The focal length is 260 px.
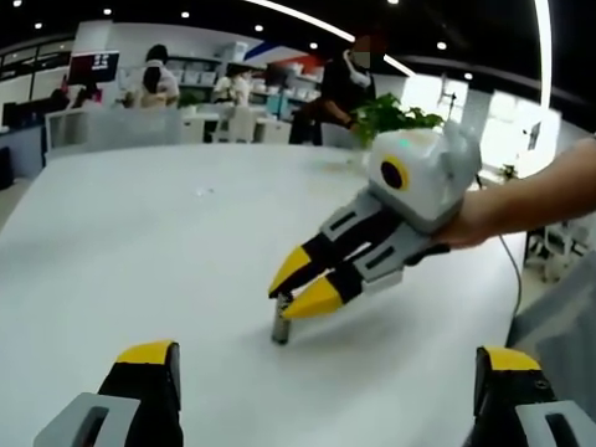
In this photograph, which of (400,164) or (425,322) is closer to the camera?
(400,164)

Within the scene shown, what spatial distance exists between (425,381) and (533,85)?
17.217 feet

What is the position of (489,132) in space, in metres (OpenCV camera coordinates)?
(3.550, -1.772, 3.787)

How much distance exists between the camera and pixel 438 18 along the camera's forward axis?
267.9cm

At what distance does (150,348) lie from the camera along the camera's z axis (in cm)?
8.7

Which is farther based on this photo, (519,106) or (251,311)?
(519,106)

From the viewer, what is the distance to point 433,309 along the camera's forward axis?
0.294m

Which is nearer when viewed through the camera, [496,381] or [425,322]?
[496,381]

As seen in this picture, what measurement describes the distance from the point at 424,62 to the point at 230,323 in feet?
19.451

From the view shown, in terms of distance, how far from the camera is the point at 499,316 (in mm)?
281

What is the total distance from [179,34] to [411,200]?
5725 millimetres

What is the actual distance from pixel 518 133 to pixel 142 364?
5.464m

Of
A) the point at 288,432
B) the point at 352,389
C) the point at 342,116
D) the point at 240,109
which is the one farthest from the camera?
the point at 240,109

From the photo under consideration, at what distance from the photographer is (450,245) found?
21.2 centimetres

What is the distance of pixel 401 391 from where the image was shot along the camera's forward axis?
0.184 metres

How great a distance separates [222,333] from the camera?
9.01 inches

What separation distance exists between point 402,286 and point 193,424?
30.7 cm

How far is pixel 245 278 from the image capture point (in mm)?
312

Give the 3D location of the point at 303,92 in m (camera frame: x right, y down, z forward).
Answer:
(0.045, -2.495, 4.603)

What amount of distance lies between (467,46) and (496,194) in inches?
193.21

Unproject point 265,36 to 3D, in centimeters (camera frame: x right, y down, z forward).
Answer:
(-84.0, -393.7, 455.6)

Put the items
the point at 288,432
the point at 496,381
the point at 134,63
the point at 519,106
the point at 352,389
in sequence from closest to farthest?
the point at 496,381, the point at 288,432, the point at 352,389, the point at 519,106, the point at 134,63

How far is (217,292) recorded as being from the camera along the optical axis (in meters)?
0.281
